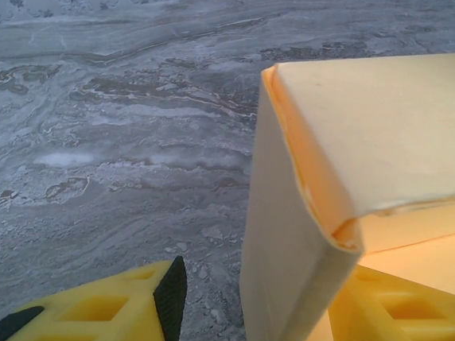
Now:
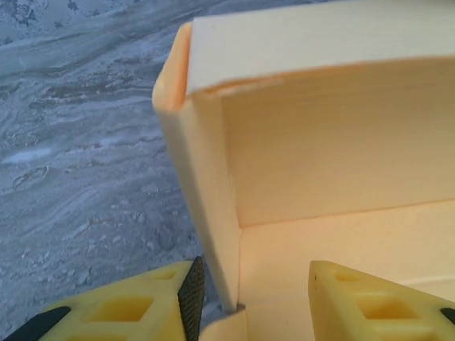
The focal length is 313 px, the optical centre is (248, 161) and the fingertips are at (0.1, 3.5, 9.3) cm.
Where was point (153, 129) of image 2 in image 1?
[213, 154]
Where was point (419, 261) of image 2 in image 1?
out of view
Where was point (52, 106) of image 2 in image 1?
[96, 102]
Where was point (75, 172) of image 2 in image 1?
[122, 193]
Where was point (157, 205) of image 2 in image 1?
[222, 258]
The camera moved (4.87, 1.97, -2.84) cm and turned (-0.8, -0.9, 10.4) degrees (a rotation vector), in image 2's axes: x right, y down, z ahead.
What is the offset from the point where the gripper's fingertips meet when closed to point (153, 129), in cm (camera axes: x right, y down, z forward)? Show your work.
Same point in image 1: (213, 154)
Lens distortion: small
Without the rotation = (213, 154) rotated by (0.8, 0.9, -10.4) degrees = (217, 156)
Disparity in x = 217 - 153 = 64 px
Pixels from centre = 217 - 248 = -31 px
Depth = (focal length * move right - pixels from centre * move ahead) / disparity = (313 * 4.87 - (-31) * (-2.84)) / 64 = (1524.31 - 88.04) / 64 = 1436.27 / 64 = 22.4 cm
Right of the camera = (x - centre x) * depth / focal length = (153 - 248) * 22.4 / 313 = -6.8 cm
Down from the camera = (y - centre y) * depth / focal length = (129 - 161) * 22.4 / 313 = -2.3 cm
Offset = (right, down, depth) - fingertips = (-6.8, -2.3, 22.4) - (0.1, 3.5, 9.3) = (-6.9, -5.8, 13.1) cm
Between the fingers? no
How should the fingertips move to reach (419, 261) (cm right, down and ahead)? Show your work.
Same point in image 1: out of view, so can't triangulate
Estimated depth ≈ 13.1 cm
Right of the camera = (x - centre x) * depth / focal length = (419 - 248) * 13.1 / 313 = 7.2 cm
Down from the camera = (y - centre y) * depth / focal length = (261 - 161) * 13.1 / 313 = 4.2 cm
Offset = (right, down, depth) - fingertips = (7.2, 4.2, 13.1) - (0.1, 3.5, 9.3) = (7.1, 0.7, 3.8) cm
Between the fingers? no
